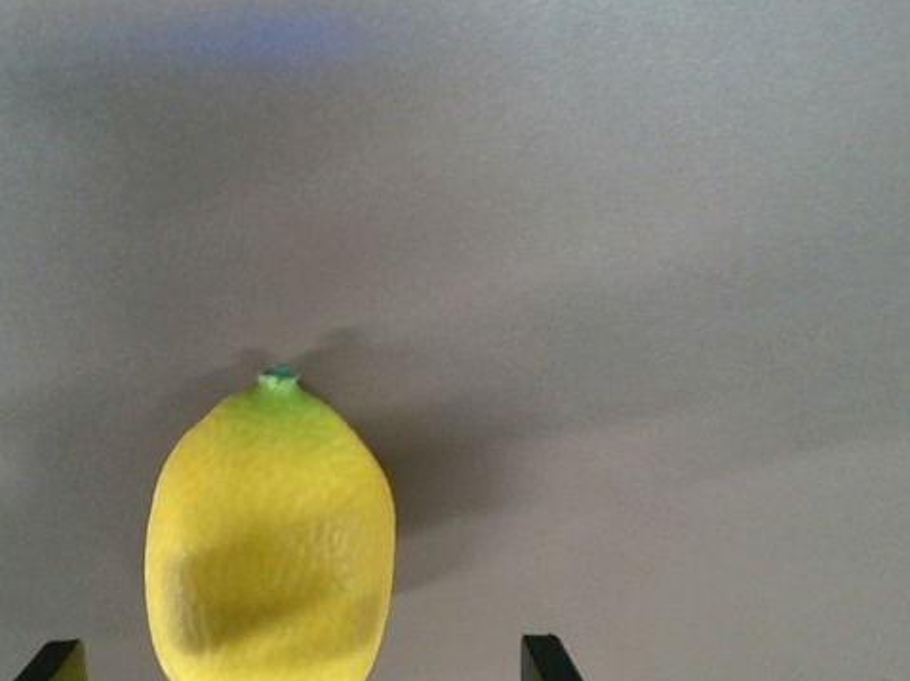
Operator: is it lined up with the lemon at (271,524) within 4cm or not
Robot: Yep
